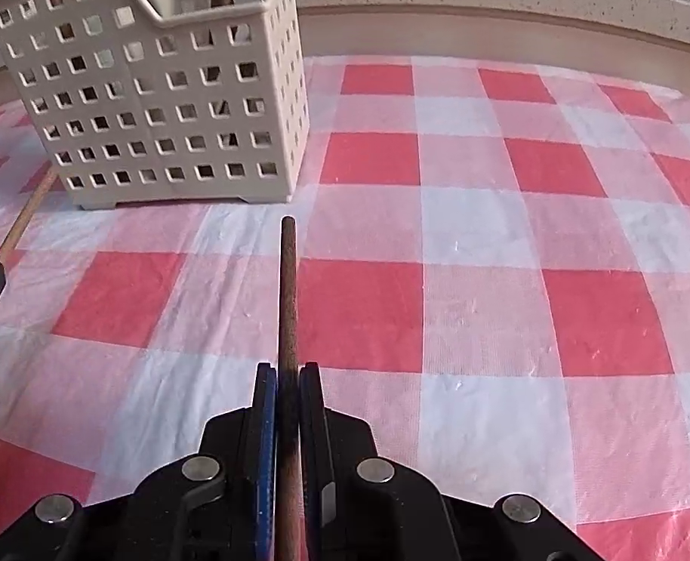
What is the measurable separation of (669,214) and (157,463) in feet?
0.960

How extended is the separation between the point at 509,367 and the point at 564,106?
0.242m

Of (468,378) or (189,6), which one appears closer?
(468,378)

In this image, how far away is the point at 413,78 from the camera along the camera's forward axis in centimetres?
35.0

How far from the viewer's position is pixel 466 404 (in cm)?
16.3

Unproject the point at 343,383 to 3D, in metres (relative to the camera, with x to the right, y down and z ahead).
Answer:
(0.000, 0.039, 0.172)

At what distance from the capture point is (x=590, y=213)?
9.06 inches

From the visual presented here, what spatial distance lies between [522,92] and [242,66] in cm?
24.0

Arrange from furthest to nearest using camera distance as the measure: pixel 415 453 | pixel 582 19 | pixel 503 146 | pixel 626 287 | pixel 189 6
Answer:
pixel 582 19, pixel 503 146, pixel 189 6, pixel 626 287, pixel 415 453

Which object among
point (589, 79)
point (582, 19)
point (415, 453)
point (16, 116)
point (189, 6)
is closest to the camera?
point (415, 453)

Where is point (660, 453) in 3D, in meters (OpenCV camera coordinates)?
(0.122, 0.065, 0.140)

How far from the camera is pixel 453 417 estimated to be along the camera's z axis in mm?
160

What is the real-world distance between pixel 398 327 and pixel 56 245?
199 mm

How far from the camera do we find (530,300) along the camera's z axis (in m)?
0.194

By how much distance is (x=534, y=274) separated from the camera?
0.667 ft

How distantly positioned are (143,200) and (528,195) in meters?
0.218

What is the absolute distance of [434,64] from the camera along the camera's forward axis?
0.366m

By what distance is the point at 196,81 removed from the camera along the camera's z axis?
0.625 feet

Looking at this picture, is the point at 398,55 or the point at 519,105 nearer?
the point at 519,105

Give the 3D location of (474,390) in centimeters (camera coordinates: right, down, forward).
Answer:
(4.9, 4.1, 16.6)

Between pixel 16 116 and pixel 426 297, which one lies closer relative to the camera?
pixel 426 297

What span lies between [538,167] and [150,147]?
22.2 centimetres

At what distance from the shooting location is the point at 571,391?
162mm
